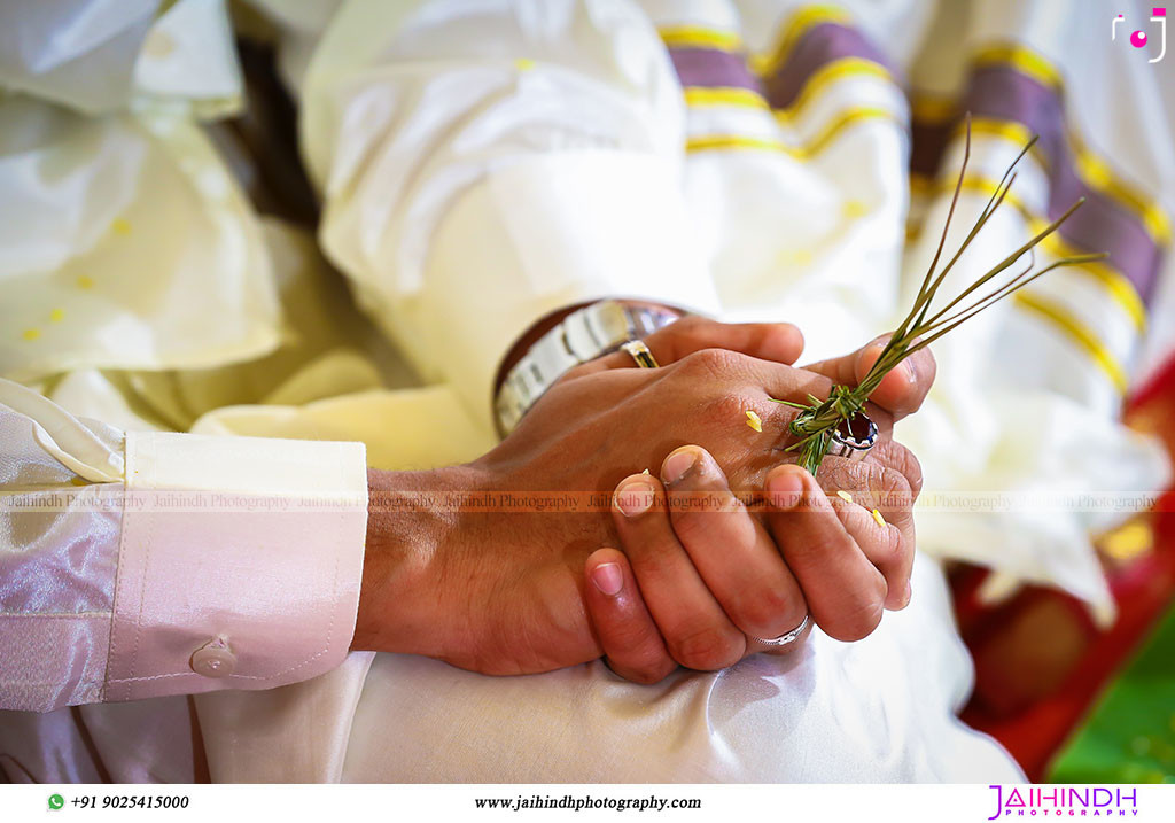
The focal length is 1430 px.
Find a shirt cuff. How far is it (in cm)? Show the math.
Pixel: (234, 564)
Edges: (124, 699), (328, 443)
Apparent span = √((328 - 124)² + (699 - 443)²) = 327 px
Physical span ≈ 10.5 cm
Depth = focal length × physical span / apparent span = 1430 × 10.5 / 327 = 45.9 cm
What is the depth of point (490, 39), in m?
0.675
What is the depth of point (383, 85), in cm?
66.9
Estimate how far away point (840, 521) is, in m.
0.447
